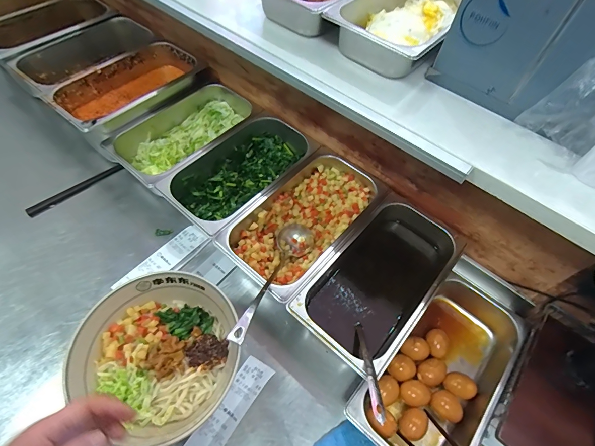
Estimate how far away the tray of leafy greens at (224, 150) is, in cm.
71.7
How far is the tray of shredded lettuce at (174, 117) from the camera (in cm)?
78.2
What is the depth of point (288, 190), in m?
0.620
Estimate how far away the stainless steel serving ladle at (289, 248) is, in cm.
57.3
